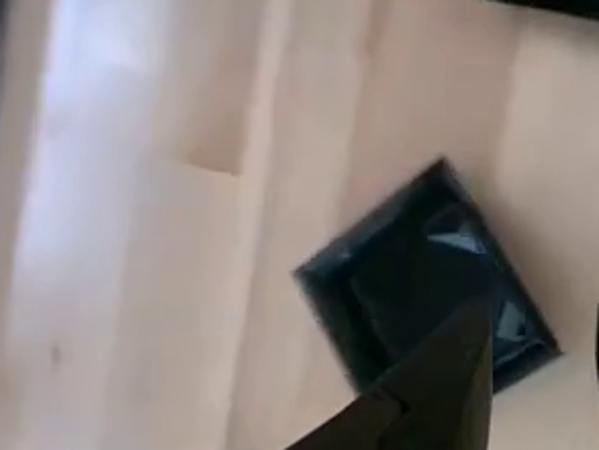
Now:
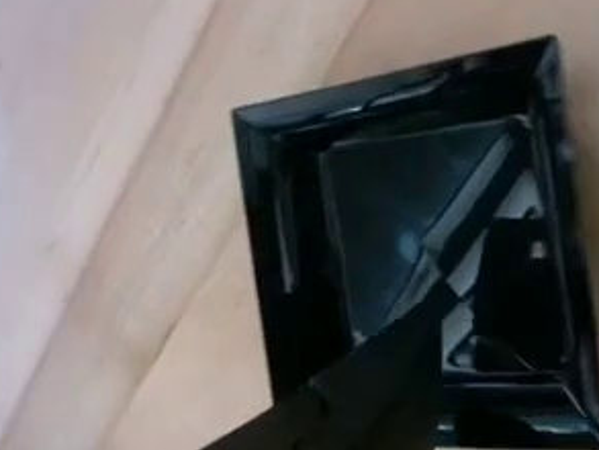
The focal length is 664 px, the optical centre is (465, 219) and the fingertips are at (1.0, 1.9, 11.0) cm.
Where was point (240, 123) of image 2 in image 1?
[299, 275]
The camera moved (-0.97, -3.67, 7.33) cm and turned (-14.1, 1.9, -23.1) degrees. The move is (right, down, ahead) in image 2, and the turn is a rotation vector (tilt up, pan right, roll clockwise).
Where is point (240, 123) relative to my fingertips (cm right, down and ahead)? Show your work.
Same point in image 1: (299, 275)
Lens distortion: small
With the camera's turn undone = (299, 275) rotated by (14.1, -1.9, 23.1) degrees = (296, 38)
Parallax in y = 38 - 123 = -85 px
Pixels from centre = 38 - 219 = -181 px
Depth = (focal length * move down - pixels from centre * move ahead) / parallax = (664 * (-3.67) - (-181) * 7.33) / (-85) = (-2436.88 - (-1326.73)) / (-85) = -1110.15 / (-85) = 13.1 cm
Right of the camera = (x - centre x) * depth / focal length = (240 - 465) * 13.1 / 664 = -4.4 cm
Down from the camera = (y - centre y) * depth / focal length = (123 - 219) * 13.1 / 664 = -1.9 cm
From the fingertips = (right, down, depth) - fingertips = (-4.4, -1.9, 13.1) - (1.0, 1.9, 11.0) = (-5.4, -3.8, 2.1) cm
Would closing now pinch that exact spot? no
